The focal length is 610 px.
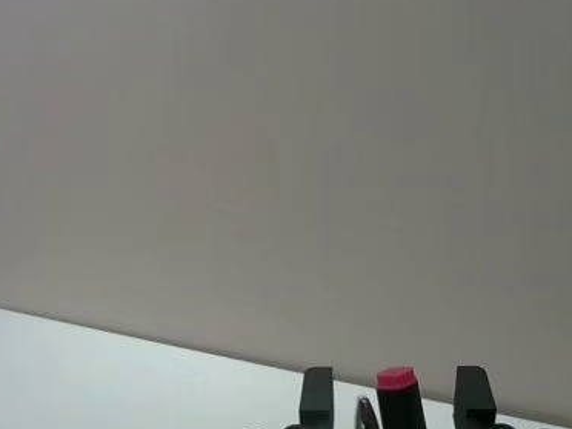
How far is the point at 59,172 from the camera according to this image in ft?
1.88

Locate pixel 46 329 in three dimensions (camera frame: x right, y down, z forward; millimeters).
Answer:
(-256, 126, 675)

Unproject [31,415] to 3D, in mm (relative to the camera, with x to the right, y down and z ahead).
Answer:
(-214, 171, 524)

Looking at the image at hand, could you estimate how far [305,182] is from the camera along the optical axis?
41.5cm

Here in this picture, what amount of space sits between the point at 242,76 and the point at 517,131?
18.3 cm

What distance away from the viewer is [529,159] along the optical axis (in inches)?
12.53

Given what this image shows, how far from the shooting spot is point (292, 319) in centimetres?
48.0

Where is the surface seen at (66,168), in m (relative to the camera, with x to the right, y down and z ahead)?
(-0.191, -0.039, 0.562)

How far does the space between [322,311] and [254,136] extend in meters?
0.14

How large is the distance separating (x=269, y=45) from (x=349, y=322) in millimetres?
202

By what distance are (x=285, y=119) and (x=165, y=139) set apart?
0.381 ft

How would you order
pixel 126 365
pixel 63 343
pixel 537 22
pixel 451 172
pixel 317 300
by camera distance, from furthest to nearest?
pixel 63 343, pixel 126 365, pixel 317 300, pixel 451 172, pixel 537 22

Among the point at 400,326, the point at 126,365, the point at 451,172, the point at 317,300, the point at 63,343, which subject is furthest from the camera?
the point at 63,343

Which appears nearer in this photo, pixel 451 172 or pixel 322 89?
pixel 451 172

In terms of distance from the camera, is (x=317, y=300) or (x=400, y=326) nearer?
(x=400, y=326)

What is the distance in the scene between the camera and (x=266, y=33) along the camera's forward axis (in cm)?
38.4

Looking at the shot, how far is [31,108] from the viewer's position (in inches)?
21.75

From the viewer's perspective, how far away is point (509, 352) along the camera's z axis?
0.38 metres

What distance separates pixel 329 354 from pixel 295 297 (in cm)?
5.4

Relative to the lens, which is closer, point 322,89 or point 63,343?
point 322,89

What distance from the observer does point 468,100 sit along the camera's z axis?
326mm

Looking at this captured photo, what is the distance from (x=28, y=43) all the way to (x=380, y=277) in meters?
0.34

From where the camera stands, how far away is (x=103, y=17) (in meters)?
0.46
